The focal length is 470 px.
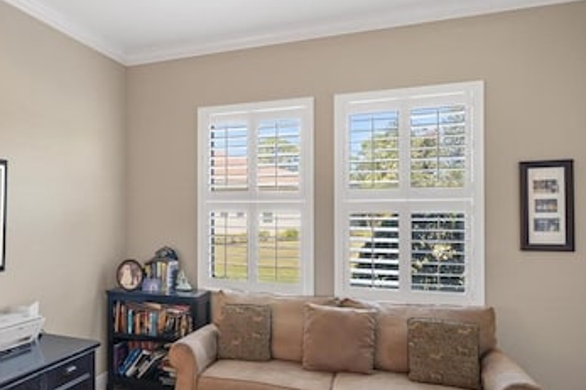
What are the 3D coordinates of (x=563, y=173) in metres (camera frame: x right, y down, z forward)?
(1.69, -0.13, 3.44)

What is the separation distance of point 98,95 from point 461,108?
2.79m

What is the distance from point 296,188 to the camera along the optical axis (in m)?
3.87

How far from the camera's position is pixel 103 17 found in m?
3.39

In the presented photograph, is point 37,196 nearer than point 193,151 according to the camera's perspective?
Yes

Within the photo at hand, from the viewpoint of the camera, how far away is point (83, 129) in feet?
11.8

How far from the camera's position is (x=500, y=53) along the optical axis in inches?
141

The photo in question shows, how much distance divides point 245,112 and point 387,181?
4.16 ft

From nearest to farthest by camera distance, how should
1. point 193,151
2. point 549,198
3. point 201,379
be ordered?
1. point 201,379
2. point 549,198
3. point 193,151

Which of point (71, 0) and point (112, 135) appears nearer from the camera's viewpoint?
point (71, 0)

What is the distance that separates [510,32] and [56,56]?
3.17 metres

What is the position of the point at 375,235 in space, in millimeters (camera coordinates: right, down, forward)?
(586, 311, 3691)

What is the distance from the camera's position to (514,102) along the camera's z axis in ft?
11.6

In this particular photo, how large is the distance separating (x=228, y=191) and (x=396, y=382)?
6.39 ft

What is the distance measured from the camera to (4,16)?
9.18ft

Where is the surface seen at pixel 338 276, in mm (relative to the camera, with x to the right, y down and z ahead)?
(323, 627, 3717)

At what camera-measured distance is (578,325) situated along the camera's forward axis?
3391mm

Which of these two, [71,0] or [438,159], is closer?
[71,0]

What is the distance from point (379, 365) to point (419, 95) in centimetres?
192

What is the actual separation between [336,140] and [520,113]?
1.20 metres

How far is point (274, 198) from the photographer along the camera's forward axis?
3.90 m

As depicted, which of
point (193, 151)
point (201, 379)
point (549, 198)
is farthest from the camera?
point (193, 151)

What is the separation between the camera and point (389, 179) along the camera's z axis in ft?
12.2
